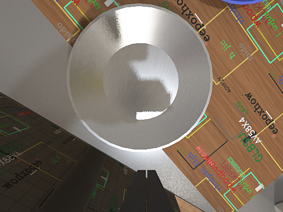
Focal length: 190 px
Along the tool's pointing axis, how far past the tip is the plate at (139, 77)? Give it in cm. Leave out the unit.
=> 12.8
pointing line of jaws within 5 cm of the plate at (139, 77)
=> No
